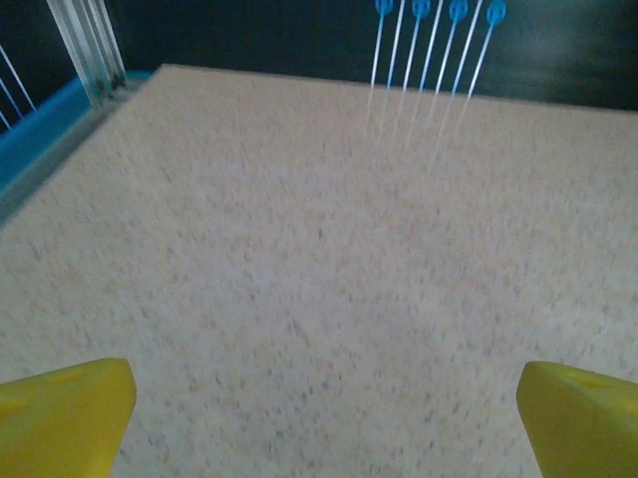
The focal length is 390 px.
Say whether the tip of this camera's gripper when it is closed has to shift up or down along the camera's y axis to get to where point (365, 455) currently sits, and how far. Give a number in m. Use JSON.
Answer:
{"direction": "down", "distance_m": 0.067}

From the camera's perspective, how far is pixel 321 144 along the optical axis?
1.167ft

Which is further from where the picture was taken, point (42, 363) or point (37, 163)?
point (37, 163)

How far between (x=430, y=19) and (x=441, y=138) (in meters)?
0.128

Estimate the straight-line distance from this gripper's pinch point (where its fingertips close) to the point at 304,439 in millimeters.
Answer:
110

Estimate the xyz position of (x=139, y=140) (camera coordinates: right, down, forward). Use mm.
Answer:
(-163, -88, 349)

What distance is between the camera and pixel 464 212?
30.0cm

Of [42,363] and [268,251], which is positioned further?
[268,251]

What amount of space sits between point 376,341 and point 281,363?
0.055 meters

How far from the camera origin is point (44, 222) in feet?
0.899

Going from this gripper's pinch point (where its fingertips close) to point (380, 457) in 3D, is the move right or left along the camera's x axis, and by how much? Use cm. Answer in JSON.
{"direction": "right", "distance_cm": 2.7}

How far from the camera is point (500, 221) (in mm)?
294

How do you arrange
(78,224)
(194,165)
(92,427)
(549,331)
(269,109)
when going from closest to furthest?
(92,427) → (549,331) → (78,224) → (194,165) → (269,109)

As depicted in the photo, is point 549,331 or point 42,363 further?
point 549,331

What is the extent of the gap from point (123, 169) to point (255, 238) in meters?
0.140

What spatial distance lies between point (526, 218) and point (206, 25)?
381 mm

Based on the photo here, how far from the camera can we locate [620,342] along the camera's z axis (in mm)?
227

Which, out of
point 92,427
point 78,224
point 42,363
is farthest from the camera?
point 78,224

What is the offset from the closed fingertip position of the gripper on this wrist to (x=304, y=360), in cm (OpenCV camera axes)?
(-0.9, 3.3, 11.8)

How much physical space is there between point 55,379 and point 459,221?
0.270m

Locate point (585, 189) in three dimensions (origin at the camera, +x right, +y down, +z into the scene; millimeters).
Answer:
(227, -41, 326)

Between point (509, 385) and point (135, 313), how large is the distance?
8.44 inches

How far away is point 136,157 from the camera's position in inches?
13.04

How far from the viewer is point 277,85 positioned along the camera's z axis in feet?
1.421

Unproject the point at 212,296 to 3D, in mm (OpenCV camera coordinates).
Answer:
(-65, 35, 237)

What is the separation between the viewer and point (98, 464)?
3.17 inches

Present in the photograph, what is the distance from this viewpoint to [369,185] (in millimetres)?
317
